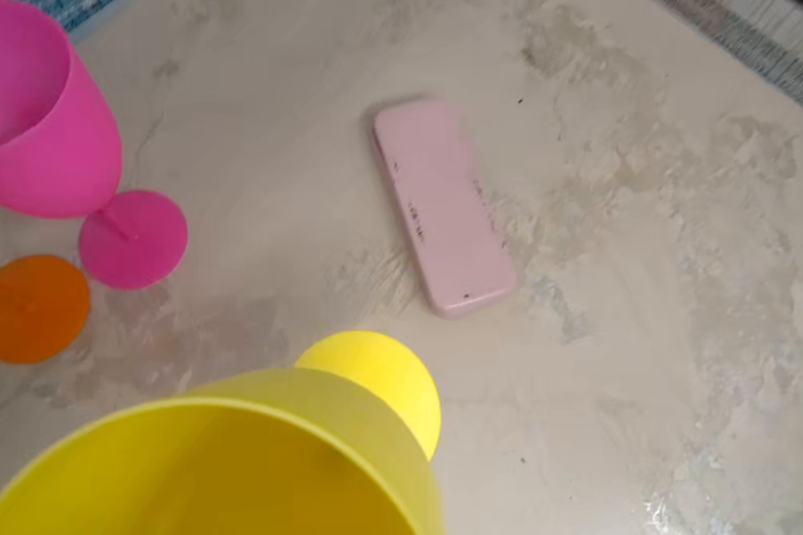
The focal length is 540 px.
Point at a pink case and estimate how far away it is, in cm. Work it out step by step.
Pixel: (445, 208)
Edges: (405, 100), (479, 307)
Span in pixels = sqrt((479 - 405)^2 + (307 - 100)^2) = 220 px
Actual span ≈ 16.6 cm
Distance = focal length * actual span / span in pixels = 540 * 16.6 / 220 = 40.7 cm
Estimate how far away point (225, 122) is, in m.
0.433
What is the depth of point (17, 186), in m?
0.251
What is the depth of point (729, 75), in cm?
51.3
